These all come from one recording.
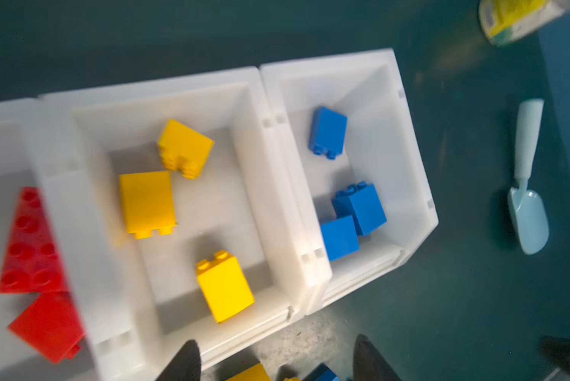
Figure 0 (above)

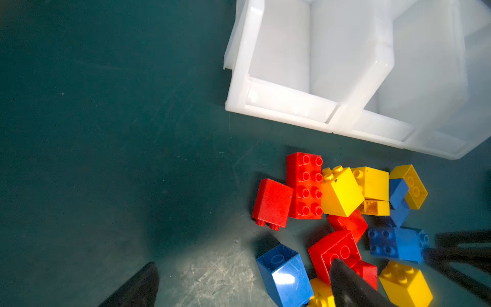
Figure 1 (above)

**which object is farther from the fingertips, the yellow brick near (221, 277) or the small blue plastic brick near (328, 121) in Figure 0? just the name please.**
small blue plastic brick

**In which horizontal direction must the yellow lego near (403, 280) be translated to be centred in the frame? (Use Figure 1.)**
left

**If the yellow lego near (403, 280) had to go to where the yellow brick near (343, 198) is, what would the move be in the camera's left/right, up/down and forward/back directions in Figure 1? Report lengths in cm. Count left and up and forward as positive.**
(8.7, 9.5, -2.7)

